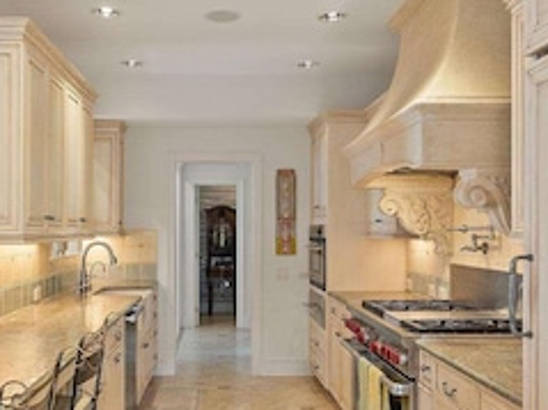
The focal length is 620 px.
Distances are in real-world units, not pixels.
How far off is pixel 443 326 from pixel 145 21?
2517mm

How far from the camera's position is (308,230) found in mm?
5941

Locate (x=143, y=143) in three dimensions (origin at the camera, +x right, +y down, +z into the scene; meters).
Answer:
(-1.29, -0.59, 5.97)

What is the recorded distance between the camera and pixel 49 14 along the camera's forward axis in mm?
3721

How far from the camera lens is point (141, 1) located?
3.51 meters

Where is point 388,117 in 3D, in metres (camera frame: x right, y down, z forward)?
(0.60, -0.46, 3.37)

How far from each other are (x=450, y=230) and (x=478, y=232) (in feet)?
0.76

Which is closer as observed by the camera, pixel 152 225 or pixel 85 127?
pixel 85 127

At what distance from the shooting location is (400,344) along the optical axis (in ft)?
9.72

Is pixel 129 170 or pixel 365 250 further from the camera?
pixel 129 170

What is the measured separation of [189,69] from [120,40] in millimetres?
965

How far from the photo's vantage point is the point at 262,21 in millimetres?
3917

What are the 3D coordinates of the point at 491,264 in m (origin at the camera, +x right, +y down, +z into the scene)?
(1.21, 0.34, 3.55)

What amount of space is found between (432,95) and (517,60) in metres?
0.45

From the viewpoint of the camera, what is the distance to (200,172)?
8.90m

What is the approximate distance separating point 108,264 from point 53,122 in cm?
238

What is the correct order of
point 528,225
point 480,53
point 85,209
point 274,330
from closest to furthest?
point 528,225, point 480,53, point 85,209, point 274,330

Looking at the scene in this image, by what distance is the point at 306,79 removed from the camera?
5382 mm

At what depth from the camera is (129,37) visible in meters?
4.21

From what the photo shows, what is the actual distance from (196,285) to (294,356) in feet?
12.1

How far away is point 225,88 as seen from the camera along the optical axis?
5.36 metres

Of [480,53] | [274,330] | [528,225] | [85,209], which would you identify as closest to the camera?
[528,225]
